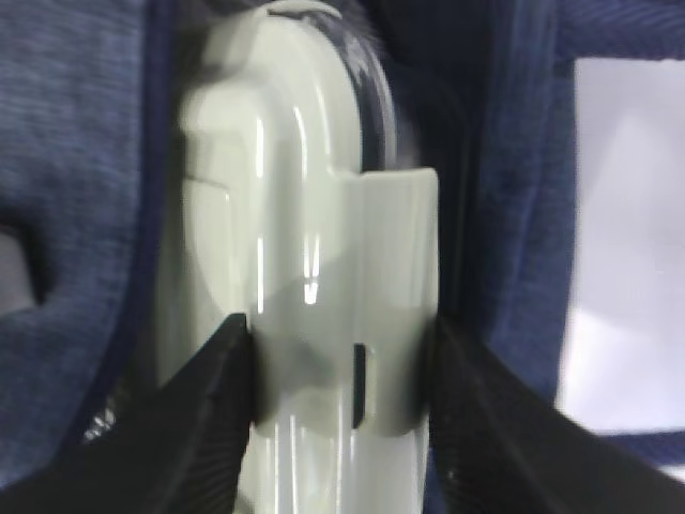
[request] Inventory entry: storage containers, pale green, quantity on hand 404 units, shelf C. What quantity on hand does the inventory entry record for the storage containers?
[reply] The inventory entry records 404 units on hand.
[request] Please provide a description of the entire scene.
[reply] A glossy, pale green object with rounded edges and a raised, clip-like part lies amid dark blue fabric. Two dark gripper fingers reach in from the lower part of the view. A flat white surface is visible on the right, and part of a small grey item appears at the left edge.
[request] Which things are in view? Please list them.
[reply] A pale green glossy object, dark blue fabric, two dark gripper fingers, a flat white surface and a small grey item are in view.
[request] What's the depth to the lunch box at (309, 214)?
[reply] 95 millimeters
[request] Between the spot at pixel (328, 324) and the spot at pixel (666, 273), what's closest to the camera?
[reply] the spot at pixel (328, 324)
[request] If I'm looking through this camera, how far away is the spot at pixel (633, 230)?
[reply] 218 millimeters
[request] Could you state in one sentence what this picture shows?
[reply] The picture shows a close view of a shiny, pale green object surrounded by dark blue fabric, with two dark gripper fingers in front of it.
